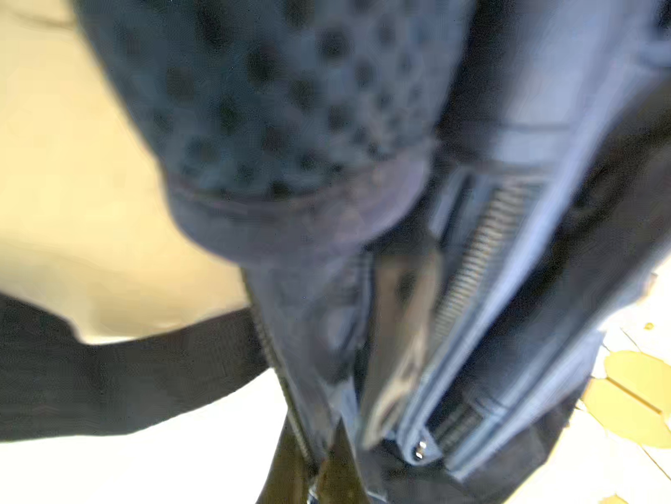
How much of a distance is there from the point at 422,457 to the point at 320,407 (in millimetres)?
97

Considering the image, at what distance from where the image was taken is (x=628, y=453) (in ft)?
1.802

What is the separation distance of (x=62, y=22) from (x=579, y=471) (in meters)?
0.857

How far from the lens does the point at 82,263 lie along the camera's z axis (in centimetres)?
6.0

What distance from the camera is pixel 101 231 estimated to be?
0.188ft

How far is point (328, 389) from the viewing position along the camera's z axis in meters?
0.073

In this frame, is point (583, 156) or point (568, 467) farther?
point (568, 467)

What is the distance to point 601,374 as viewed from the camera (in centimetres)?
59.2

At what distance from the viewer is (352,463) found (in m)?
0.066

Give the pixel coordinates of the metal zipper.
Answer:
(474,261)

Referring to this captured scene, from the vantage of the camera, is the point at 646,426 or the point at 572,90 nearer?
the point at 572,90

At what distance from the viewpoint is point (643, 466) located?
1.760ft

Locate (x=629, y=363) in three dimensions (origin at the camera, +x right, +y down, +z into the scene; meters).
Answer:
(0.551, 0.195, 0.574)

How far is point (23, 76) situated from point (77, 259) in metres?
0.034

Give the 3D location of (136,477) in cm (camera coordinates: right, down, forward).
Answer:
(-8.0, 8.5, 10.7)

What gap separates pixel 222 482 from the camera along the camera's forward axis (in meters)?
0.146

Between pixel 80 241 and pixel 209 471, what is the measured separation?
0.130 meters

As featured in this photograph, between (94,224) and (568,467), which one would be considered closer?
(94,224)
